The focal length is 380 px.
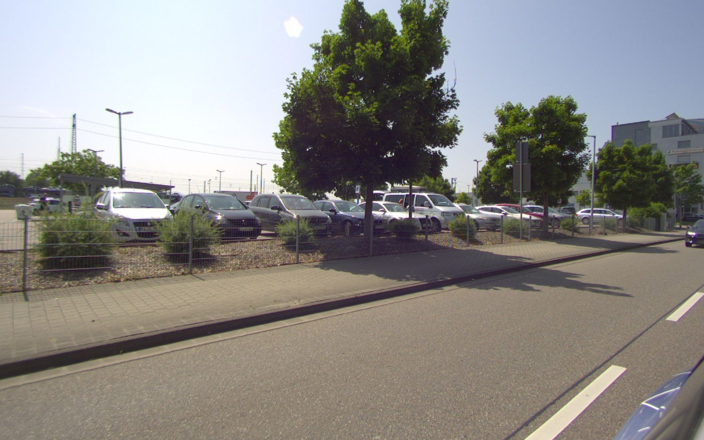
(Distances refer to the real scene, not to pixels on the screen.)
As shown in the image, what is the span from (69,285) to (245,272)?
2927mm

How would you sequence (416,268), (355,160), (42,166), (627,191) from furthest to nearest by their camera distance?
(42,166), (627,191), (355,160), (416,268)

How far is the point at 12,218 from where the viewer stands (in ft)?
87.4

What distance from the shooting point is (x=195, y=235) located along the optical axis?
8.31 metres

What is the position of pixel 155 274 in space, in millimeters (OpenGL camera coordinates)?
(-3692, -983, -7175)

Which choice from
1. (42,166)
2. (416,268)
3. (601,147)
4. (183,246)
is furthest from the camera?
(42,166)

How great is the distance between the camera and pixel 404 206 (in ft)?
58.0

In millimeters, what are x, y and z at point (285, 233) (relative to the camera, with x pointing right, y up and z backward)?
(-1553, -298, -8900)

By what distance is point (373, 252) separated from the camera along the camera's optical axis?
10900 millimetres

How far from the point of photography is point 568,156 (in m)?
18.8

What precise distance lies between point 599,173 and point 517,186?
15549 millimetres

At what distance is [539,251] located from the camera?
13.3 meters

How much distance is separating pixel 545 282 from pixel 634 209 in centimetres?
3187

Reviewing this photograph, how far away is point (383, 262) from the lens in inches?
380

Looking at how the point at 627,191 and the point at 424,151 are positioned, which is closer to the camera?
the point at 424,151

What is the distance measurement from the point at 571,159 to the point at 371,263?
46.5 feet

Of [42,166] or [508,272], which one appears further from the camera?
[42,166]

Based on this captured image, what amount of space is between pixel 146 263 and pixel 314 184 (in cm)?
456

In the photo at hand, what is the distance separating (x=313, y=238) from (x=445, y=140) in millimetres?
5905

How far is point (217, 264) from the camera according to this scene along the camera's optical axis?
27.0 ft

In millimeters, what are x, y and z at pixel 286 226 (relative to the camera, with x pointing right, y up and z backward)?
(-1846, -166, -10763)

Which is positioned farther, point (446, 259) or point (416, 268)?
point (446, 259)

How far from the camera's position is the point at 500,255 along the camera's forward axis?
38.8ft
